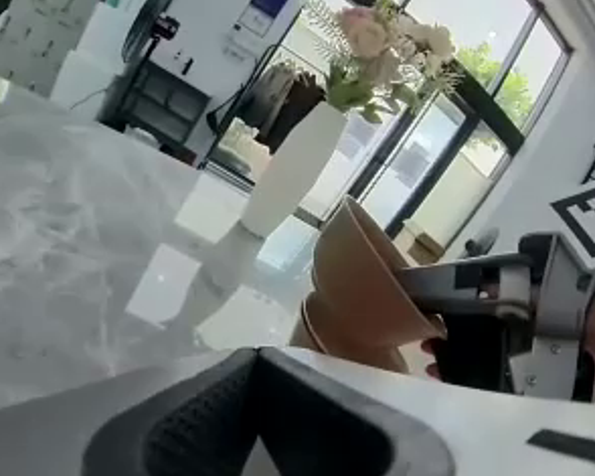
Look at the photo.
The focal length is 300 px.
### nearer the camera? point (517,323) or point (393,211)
It looks like point (517,323) is nearer.

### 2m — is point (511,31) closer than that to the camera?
no

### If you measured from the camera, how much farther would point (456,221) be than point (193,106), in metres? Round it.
1.8m more distance.

